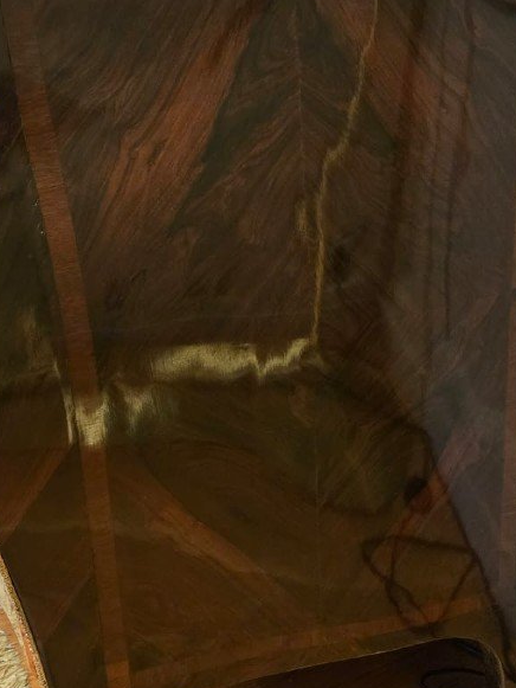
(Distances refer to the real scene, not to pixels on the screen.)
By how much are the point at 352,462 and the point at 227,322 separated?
144 millimetres

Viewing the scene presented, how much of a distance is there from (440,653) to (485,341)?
388 millimetres

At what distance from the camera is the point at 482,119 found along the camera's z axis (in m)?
0.59

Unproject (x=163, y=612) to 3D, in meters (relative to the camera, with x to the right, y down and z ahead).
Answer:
(-0.06, 0.18, 0.68)

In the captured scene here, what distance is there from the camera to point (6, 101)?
0.49m

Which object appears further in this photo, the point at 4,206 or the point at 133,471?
the point at 133,471

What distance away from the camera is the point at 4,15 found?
0.48 meters

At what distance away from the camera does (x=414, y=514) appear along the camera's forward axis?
2.33 ft

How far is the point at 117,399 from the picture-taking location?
59 centimetres

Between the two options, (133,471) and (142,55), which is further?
(133,471)

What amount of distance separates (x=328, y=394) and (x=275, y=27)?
0.24m

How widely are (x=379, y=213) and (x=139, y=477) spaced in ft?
0.74

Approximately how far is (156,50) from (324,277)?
172 mm

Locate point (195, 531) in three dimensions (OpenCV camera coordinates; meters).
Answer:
(-0.04, 0.12, 0.66)

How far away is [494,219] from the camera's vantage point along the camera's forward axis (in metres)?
0.63

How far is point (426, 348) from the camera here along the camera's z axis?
0.65 m

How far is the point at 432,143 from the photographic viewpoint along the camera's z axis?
59 centimetres

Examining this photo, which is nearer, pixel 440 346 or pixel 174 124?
pixel 174 124

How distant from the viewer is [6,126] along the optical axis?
50 centimetres

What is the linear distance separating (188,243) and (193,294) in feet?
0.11

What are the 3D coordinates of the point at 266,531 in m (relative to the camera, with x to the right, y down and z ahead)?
(0.01, 0.13, 0.68)
